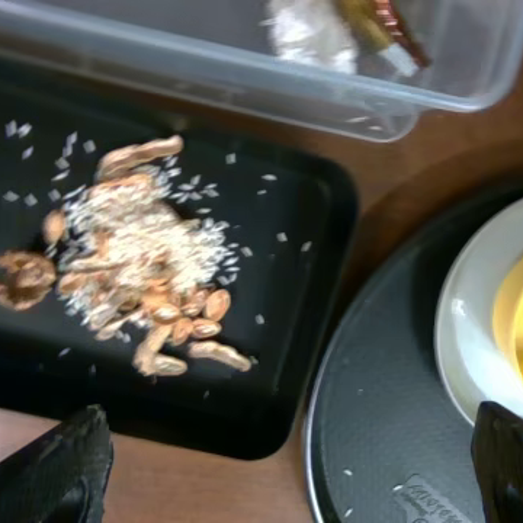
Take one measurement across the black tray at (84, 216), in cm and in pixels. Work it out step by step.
Physical size ≈ 19.1 cm
Endpoints: (36, 411), (113, 99)
Size in the image = √((113 - 36)² + (411 - 99)²) = 321 px
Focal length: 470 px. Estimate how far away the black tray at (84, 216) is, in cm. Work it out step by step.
Depth = focal length · physical size / size in the image = 470 · 19.1 / 321 = 28.0 cm
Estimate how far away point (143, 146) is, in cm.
28.8
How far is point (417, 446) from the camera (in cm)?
34.1
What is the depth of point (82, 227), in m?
0.291
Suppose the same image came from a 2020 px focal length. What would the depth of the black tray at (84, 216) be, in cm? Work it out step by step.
Depth = focal length · physical size / size in the image = 2020 · 19.1 / 321 = 120.2 cm
